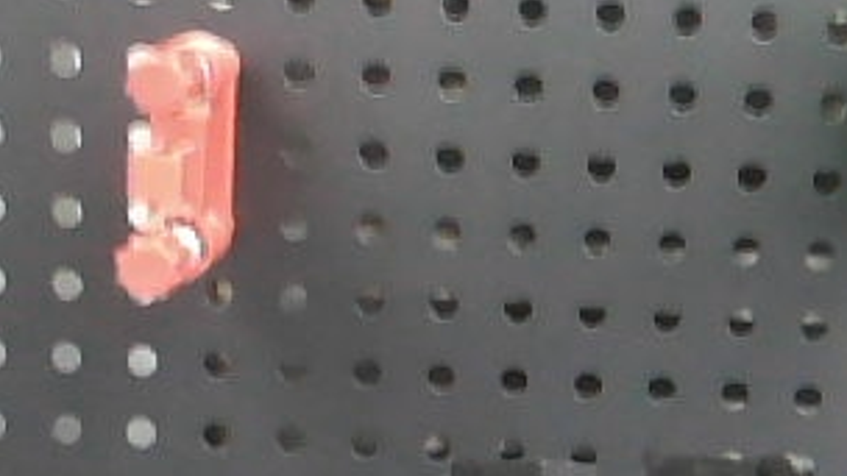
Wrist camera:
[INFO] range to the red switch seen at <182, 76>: 0.26 meters
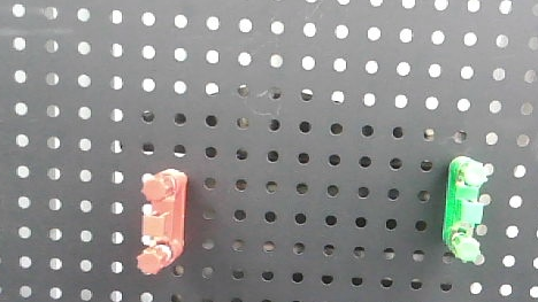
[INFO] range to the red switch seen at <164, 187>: 0.27 meters
